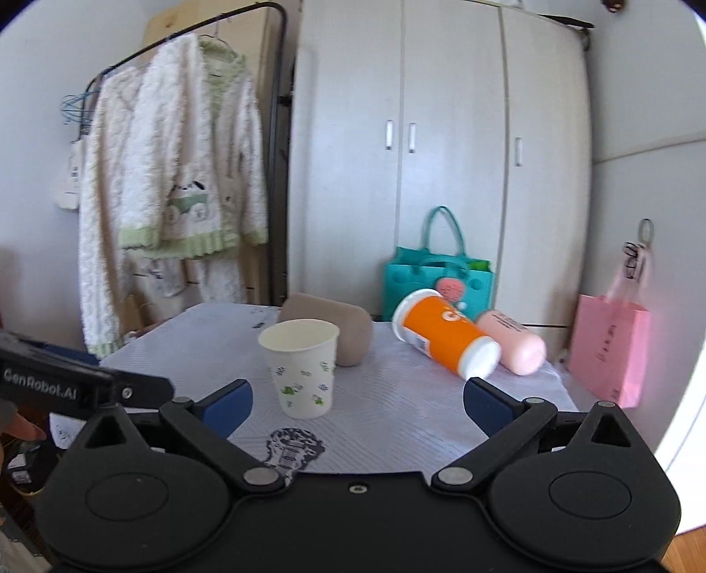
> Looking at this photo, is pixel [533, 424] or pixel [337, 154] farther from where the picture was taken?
pixel [337, 154]
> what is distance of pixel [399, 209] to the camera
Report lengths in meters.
0.975 meters
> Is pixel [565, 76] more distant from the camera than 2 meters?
no
